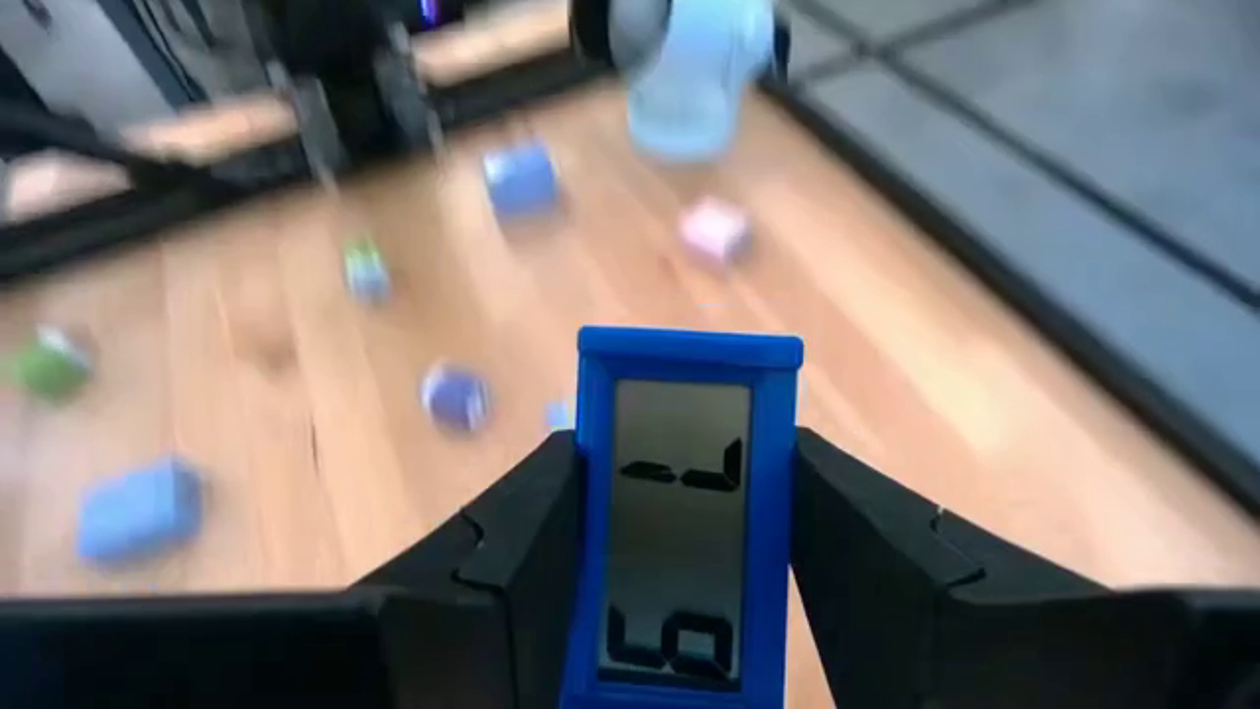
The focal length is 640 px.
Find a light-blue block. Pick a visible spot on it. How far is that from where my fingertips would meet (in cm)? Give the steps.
Where the fingertips would meet: at (689, 461), depth ≈ 10.9 cm
Light-blue block: at (142, 509), depth ≈ 38.7 cm
Forward = object depth - fingertip depth = 38.7 - 10.9 = 27.8 cm
Right of the fingertips ≈ -30.6 cm
Down from the fingertips ≈ 7.7 cm
Distance = √(forward² + right² + down²) = √(27.8² + (-30.6)² + 7.7²) = 42.1 cm
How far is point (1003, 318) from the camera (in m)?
0.456
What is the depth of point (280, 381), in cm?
47.0
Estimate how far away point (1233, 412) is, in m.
1.293
